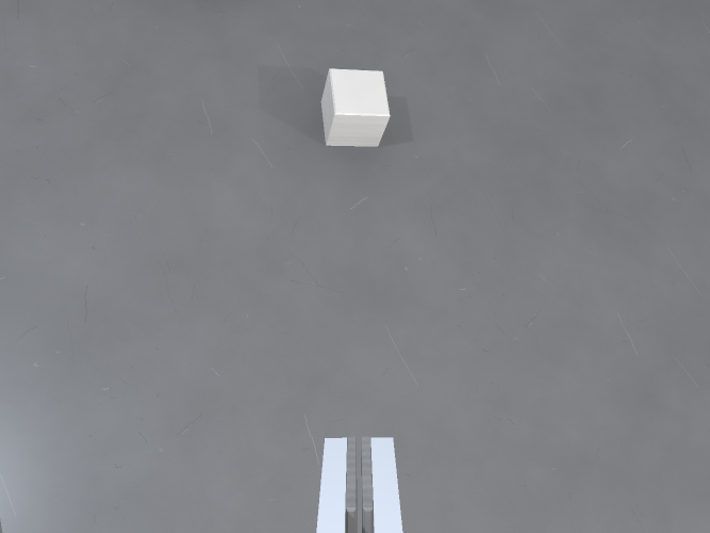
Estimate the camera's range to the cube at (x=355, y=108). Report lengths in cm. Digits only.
42.7
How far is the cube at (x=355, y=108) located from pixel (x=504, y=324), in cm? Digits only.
16.4
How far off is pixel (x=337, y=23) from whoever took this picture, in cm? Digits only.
50.1
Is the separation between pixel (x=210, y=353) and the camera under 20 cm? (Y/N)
N.
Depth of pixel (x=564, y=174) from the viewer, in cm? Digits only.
48.5
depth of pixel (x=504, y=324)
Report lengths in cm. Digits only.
42.6
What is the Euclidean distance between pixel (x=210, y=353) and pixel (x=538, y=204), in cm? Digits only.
24.2
